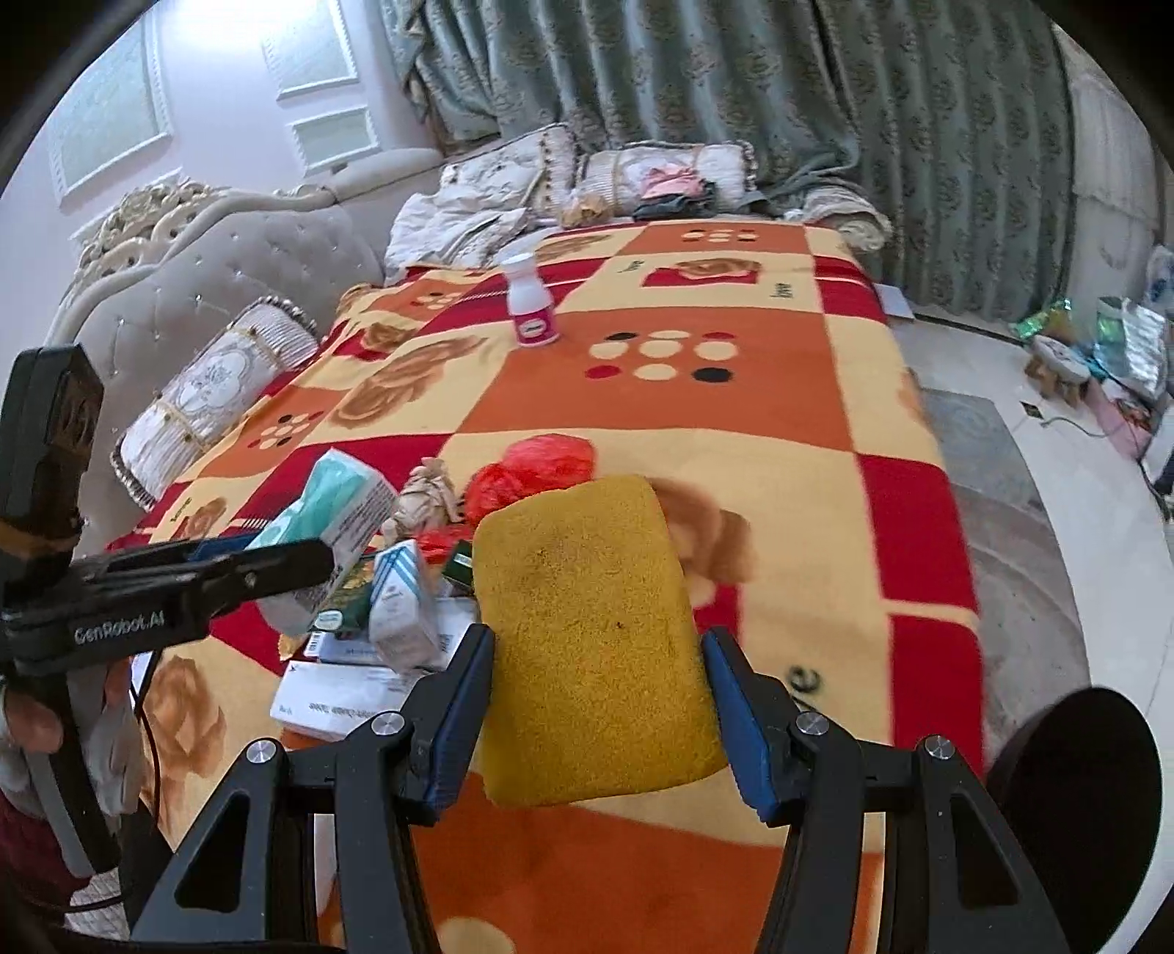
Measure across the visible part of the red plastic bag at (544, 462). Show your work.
True size ≈ 5.3 cm
Edge pixels: (509, 469), (594, 454)
Size in pixels = √((594 - 509)² + (469 - 454)²) = 86 px
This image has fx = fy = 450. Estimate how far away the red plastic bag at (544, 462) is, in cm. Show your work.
Depth = focal length × true size / size in pixels = 450 × 5.3 / 86 = 27.7 cm
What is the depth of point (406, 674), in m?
0.217
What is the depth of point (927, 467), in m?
0.259
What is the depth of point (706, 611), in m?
0.230
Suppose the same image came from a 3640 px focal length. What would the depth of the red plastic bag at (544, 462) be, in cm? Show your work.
Depth = focal length × true size / size in pixels = 3640 × 5.3 / 86 = 224.3 cm
